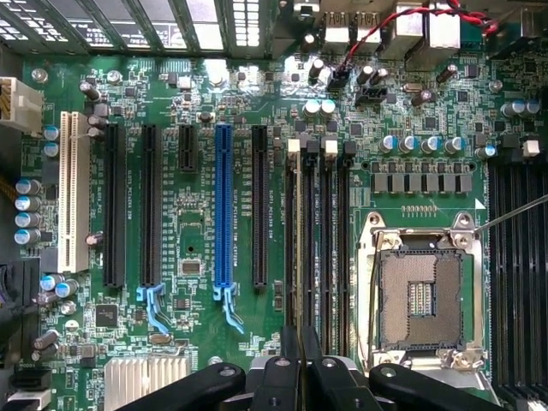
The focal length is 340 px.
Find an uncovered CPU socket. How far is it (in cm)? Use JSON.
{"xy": [423, 295], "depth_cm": 20.1}
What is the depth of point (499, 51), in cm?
20.2
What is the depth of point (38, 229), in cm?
19.0
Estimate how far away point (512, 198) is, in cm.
20.5
